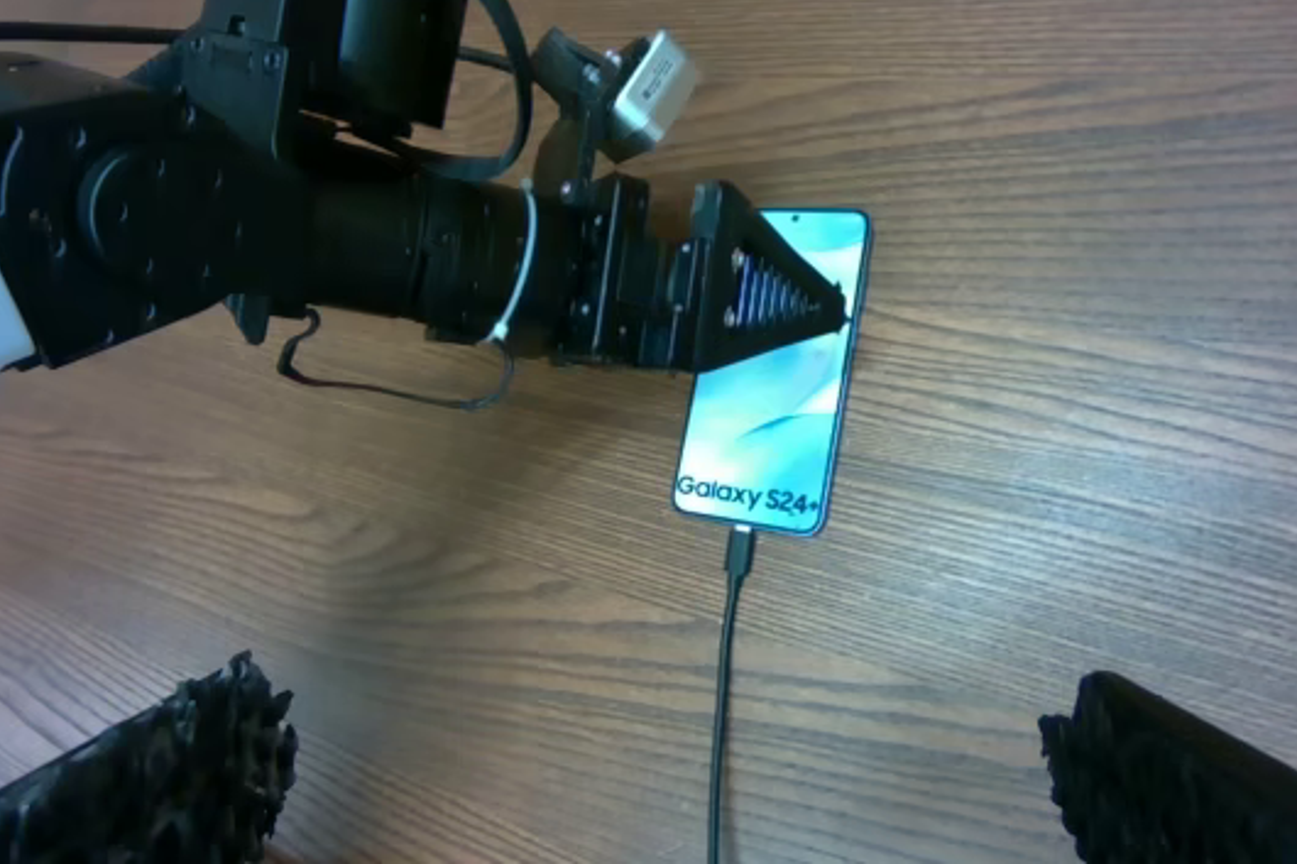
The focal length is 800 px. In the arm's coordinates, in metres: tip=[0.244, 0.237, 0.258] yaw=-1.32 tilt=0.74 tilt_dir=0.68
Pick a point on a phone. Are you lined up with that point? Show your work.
Phone: at (769, 402)
Going straight down, the gripper lands at: (909, 640)
Offset right in the picture ≈ -0.058 m
Offset up in the picture ≈ 0.108 m
Picture right, in the arm's axes = (cos(yaw), sin(yaw)) = (cos(-1.32), sin(-1.32)) = (0.248, -0.969)
Picture up, in the arm's axes = (-sin(yaw), cos(yaw)) = (0.969, 0.248)
Move = offset right · picture right + offset up · picture up = -0.058 · (0.248, -0.969) + 0.108 · (0.969, 0.248) = (0.090, 0.083) m
Goal = tip + move = (0.244, 0.237) + (0.090, 0.083) = (0.334, 0.320) m
Length of the move = √(0.090² + 0.083²) = 0.122 m
Lined up (within 0.02 m)? 0.122 ≥ 0.02, so no
